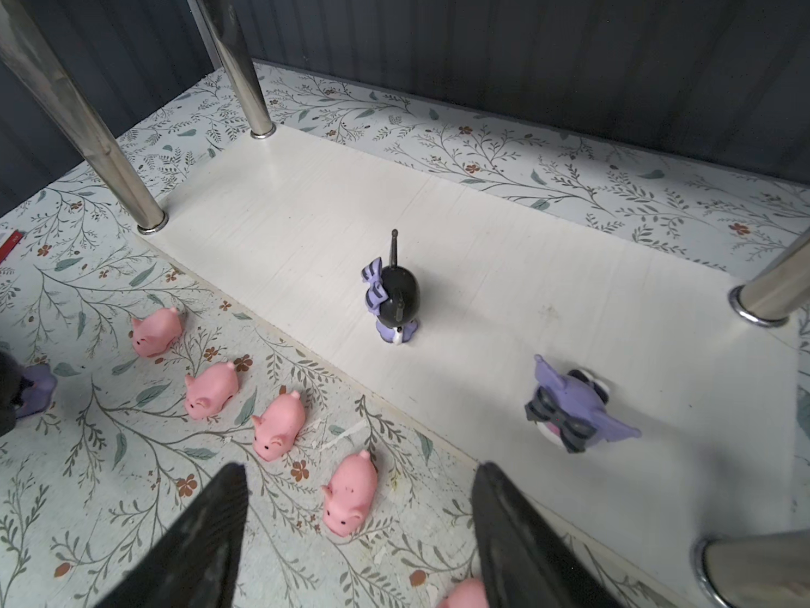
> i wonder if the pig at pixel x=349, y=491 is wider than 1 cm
yes
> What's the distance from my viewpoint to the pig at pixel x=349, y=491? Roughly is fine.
24 cm
